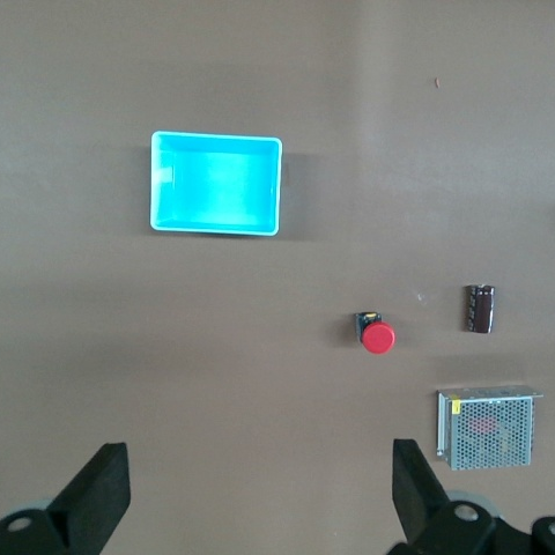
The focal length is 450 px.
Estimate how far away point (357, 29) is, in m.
0.554
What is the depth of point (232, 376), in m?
0.604
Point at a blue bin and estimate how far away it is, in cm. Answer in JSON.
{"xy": [214, 182], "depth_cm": 57.0}
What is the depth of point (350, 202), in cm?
58.2
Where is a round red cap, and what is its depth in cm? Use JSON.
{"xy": [378, 335], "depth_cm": 53.1}
